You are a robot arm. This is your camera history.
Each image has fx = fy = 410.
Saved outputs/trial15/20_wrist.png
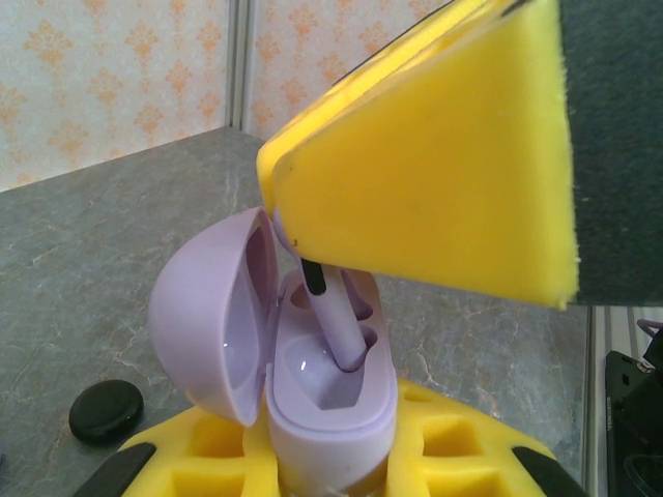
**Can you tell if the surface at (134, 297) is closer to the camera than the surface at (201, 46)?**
Yes

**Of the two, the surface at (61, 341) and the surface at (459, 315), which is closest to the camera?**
The surface at (61, 341)

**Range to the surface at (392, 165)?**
Around 0.049 metres

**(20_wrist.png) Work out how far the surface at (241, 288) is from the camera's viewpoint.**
Around 0.070 metres

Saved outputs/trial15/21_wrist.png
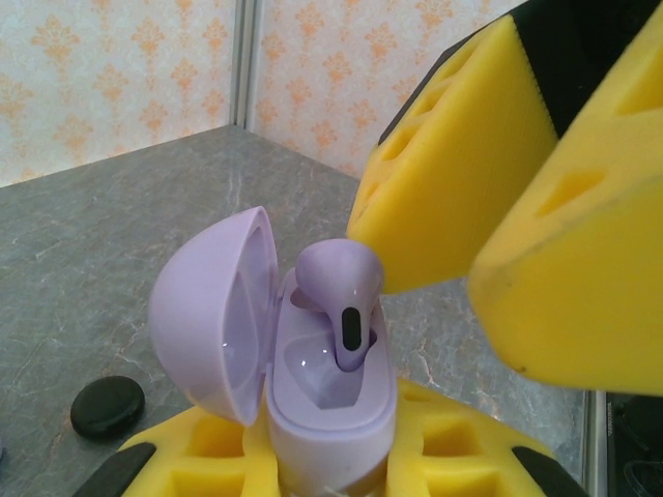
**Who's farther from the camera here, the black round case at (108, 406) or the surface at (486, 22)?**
The surface at (486, 22)

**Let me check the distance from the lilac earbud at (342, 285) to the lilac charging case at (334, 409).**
Around 0.019 metres

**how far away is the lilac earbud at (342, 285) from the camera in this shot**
Around 0.068 metres

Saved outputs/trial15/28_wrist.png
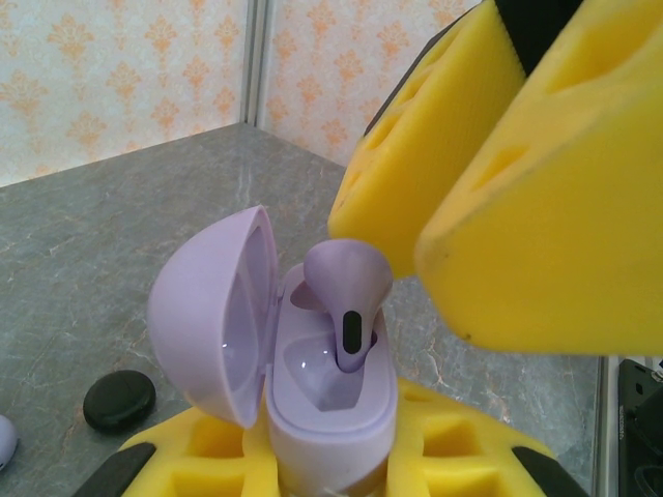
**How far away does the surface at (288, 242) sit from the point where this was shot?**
Around 0.529 metres

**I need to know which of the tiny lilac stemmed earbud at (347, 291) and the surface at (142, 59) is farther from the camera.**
The surface at (142, 59)

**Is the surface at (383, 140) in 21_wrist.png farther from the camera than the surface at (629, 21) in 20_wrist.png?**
Yes

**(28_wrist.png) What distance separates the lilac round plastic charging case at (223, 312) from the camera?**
Around 0.053 metres

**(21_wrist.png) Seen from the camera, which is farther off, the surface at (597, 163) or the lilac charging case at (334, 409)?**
The lilac charging case at (334, 409)

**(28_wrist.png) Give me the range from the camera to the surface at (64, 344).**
Around 0.349 metres

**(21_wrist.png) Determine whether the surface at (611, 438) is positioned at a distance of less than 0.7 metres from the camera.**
Yes

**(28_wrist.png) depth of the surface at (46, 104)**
Around 0.534 metres

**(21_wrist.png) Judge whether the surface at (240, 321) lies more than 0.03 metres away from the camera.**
Yes

